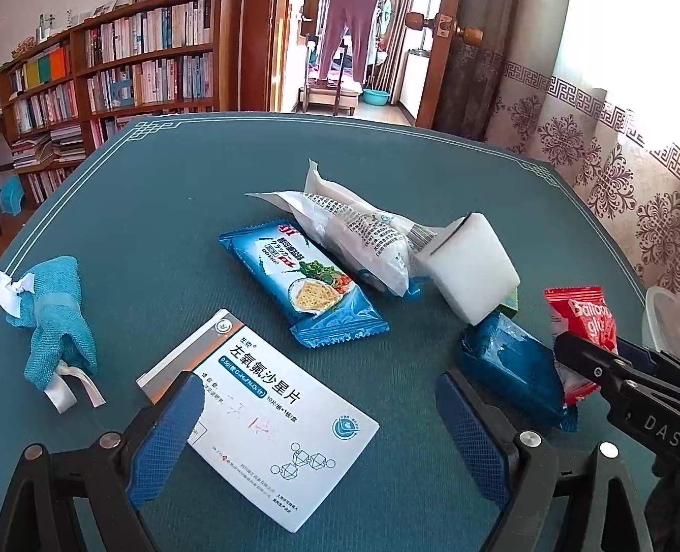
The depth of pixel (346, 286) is 0.181 metres.
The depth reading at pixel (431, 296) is 0.213 metres.
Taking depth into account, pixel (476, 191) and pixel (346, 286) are 0.248 metres apart.
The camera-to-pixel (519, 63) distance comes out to 0.601 metres.
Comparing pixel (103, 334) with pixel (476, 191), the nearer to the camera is pixel (103, 334).
